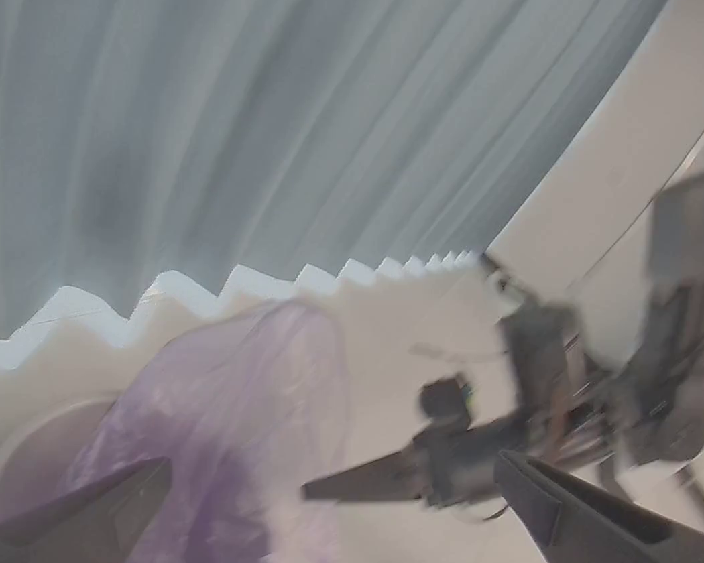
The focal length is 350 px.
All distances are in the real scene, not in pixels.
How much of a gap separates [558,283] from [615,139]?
0.92 metres

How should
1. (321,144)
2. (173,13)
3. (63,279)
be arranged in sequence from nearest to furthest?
(173,13) < (63,279) < (321,144)

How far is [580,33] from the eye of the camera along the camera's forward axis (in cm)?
86.5

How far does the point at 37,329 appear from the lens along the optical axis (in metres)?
0.44

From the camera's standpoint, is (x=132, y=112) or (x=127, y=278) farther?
(x=127, y=278)

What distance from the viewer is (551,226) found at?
1.97 metres

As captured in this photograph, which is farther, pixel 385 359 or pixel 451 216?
pixel 451 216

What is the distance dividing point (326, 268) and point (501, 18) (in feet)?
2.46

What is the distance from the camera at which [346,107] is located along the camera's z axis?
0.59m

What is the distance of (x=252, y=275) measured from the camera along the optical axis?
85.2cm

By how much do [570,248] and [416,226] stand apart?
53.20 inches

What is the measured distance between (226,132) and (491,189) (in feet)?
3.97

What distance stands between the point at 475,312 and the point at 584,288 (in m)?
0.95

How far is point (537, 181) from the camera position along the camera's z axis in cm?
188.5

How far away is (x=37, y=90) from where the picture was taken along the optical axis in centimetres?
23.2

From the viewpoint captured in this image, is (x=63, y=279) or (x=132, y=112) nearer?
(x=132, y=112)

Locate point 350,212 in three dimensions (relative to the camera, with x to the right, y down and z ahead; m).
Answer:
(-0.002, -0.170, 0.854)

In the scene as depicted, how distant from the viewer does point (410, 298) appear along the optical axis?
1.28 meters

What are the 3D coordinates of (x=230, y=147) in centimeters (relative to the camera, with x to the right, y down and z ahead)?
(-19.9, -22.3, 53.4)

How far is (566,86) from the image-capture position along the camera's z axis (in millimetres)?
1102

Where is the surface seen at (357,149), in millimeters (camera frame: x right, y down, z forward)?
(12, -266, 680)

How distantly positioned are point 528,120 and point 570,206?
41.14 inches

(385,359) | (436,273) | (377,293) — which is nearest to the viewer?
(385,359)
